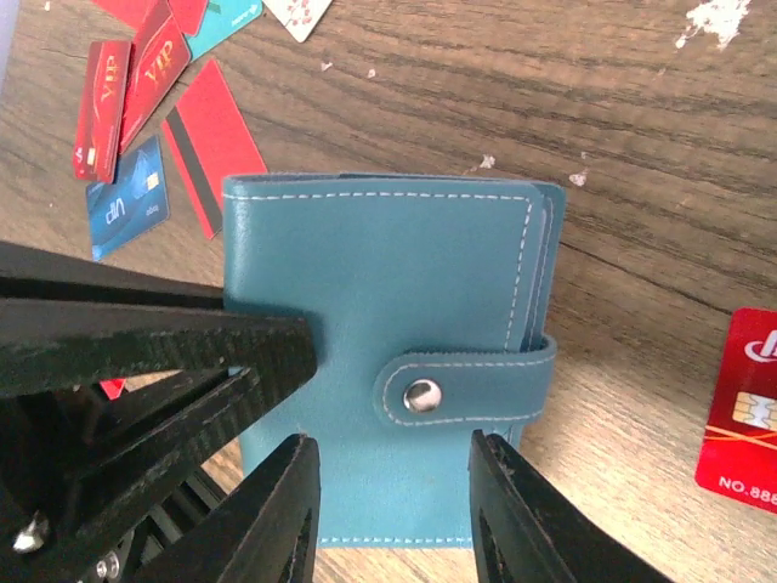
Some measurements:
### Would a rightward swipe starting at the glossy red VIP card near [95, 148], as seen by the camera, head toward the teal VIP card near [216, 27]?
Yes.

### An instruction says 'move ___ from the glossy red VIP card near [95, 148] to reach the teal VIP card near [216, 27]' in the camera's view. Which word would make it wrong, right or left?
Left.

